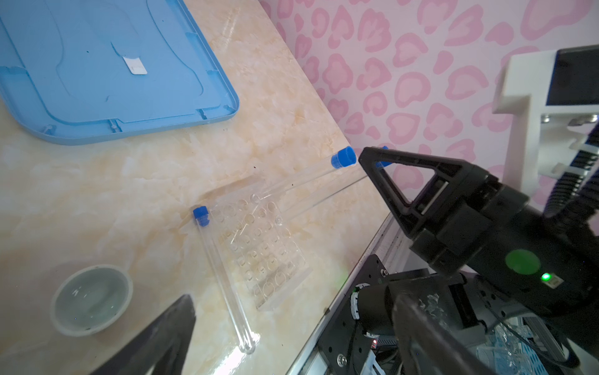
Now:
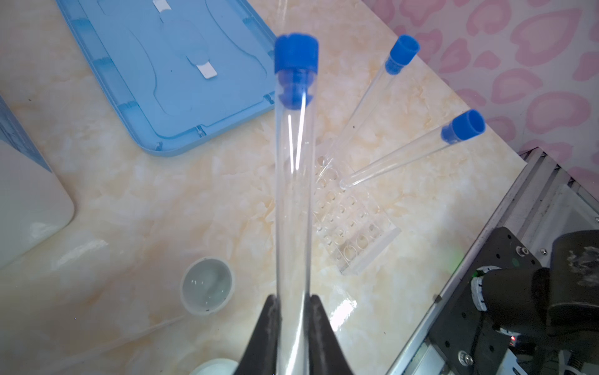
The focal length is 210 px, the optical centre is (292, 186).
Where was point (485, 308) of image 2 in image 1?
[358, 317]
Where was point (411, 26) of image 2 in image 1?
[329, 92]
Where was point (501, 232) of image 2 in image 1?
[373, 258]
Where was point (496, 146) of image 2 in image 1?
[374, 194]
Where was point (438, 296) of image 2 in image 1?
[327, 309]
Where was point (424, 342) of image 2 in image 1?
[314, 350]
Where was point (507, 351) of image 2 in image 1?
[370, 351]
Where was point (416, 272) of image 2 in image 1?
[313, 288]
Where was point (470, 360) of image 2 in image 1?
[345, 361]
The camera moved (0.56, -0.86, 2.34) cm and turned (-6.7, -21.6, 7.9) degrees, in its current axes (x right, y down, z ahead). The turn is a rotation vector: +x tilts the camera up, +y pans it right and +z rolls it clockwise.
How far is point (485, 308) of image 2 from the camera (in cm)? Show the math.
In image 1: (358, 317)
Lens distortion: small, but non-square pixels can throw off triangulation
Depth by eye ≈ 24.4 cm
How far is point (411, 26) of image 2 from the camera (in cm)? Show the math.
In image 1: (329, 92)
Lens distortion: small, but non-square pixels can throw off triangulation
Depth by eye ≈ 45.8 cm
